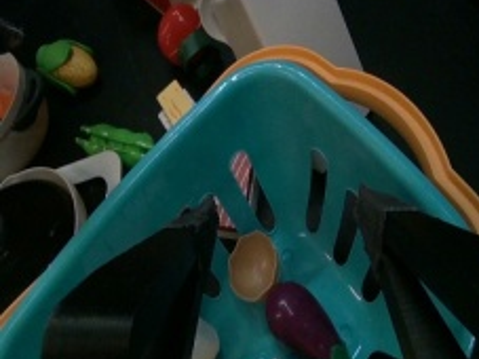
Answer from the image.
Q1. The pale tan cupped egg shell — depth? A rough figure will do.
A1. 11 inches

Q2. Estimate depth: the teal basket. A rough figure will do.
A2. 7 inches

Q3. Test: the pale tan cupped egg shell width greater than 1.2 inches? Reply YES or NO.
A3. YES

